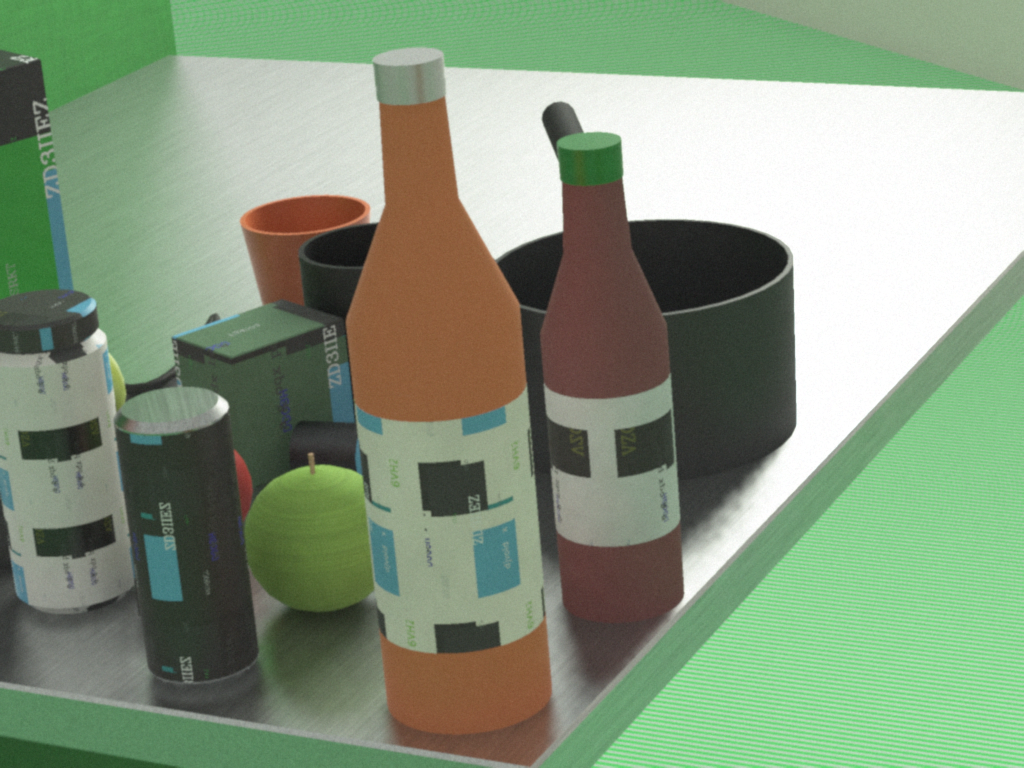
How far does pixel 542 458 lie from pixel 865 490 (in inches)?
81.30

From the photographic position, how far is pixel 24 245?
1718 mm

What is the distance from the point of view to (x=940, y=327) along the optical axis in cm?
174.1

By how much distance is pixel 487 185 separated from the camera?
6.879 ft

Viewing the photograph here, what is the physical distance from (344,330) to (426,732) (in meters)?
0.362

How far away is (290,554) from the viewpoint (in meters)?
1.396

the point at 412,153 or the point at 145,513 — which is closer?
the point at 412,153

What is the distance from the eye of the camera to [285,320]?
1.610 meters

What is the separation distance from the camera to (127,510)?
1.346 m

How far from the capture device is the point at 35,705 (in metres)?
1.381

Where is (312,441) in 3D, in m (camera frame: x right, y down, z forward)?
(-0.108, 0.031, 1.574)

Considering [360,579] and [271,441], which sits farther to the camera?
[271,441]

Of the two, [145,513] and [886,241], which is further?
[886,241]

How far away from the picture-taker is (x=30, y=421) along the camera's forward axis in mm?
1413

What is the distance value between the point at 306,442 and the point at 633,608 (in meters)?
0.261

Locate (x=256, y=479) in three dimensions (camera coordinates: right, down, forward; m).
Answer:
(-0.140, 0.052, 1.590)

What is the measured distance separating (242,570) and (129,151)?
959 mm
